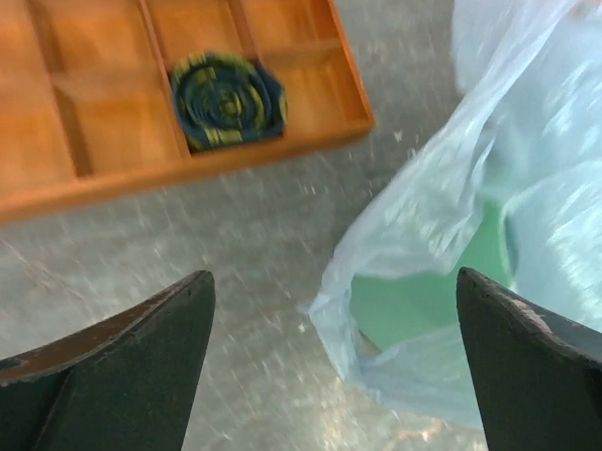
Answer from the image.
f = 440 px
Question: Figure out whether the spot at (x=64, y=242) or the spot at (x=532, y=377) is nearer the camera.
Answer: the spot at (x=532, y=377)

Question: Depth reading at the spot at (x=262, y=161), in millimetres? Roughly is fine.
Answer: 410 mm

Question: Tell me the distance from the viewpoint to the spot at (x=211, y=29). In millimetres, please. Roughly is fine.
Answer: 429 mm

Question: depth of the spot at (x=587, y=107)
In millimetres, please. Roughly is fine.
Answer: 164 mm

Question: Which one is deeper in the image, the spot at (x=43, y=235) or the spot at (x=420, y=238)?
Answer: the spot at (x=43, y=235)

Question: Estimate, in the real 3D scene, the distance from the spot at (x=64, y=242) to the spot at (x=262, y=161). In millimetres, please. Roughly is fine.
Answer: 176 mm

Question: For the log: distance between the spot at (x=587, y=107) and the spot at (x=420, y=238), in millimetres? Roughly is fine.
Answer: 85 mm

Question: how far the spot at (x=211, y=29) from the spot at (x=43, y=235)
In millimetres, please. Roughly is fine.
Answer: 239 mm

